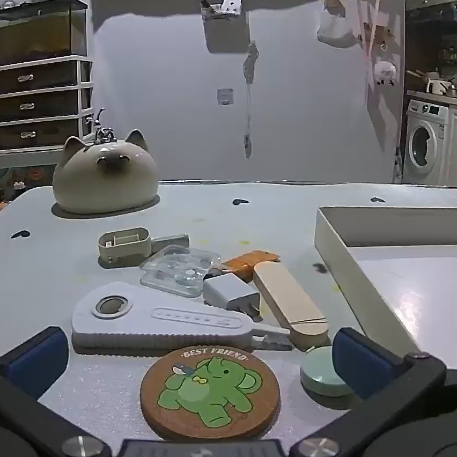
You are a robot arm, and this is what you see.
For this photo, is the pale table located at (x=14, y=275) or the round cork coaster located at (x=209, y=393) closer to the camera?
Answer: The round cork coaster
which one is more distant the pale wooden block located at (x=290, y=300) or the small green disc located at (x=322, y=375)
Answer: The pale wooden block
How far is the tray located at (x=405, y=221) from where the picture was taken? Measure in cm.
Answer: About 50.2 cm
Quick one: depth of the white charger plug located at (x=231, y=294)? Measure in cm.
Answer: About 36.4 cm
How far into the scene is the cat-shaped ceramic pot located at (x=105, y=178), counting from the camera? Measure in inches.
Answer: About 24.0 in
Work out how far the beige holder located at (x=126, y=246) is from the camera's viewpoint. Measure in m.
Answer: About 0.469 m
